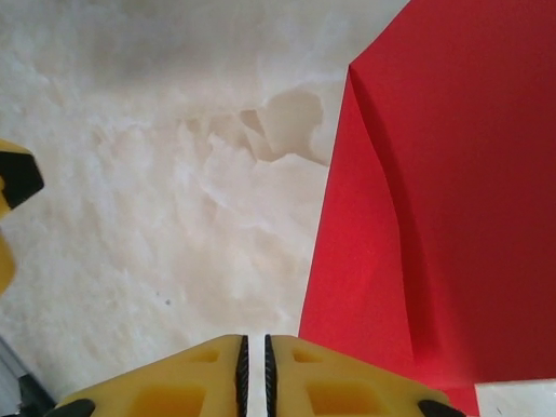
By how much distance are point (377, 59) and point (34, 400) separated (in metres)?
0.472

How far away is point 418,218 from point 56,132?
267mm

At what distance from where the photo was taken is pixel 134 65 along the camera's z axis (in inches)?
8.54

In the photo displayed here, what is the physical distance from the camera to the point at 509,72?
0.107 m

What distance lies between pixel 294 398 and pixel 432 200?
8.0 centimetres

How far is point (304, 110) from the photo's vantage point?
152mm

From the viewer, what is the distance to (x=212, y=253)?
20.3 cm

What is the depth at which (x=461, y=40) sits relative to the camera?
113mm

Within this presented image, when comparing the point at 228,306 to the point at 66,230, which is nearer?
the point at 228,306

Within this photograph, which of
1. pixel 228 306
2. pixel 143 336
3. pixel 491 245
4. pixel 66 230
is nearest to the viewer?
pixel 491 245

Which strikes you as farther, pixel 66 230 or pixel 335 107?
pixel 66 230

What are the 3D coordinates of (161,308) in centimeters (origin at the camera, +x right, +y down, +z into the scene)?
(-6.7, 5.8, 24.3)

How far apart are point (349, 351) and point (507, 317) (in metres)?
0.055

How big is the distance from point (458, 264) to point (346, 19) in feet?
0.271

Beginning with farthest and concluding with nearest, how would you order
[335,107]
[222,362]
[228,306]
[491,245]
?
[228,306], [335,107], [491,245], [222,362]

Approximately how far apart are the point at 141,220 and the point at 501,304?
0.605 ft

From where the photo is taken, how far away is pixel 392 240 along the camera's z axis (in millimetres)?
134

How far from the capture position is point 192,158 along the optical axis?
0.652 ft

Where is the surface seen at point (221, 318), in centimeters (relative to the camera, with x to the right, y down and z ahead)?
(-2.7, 5.3, 20.7)

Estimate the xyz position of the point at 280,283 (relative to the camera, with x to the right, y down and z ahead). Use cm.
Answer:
(0.1, 3.1, 17.7)

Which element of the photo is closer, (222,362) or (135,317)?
(222,362)

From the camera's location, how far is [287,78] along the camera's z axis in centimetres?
15.5

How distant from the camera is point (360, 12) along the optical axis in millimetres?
132
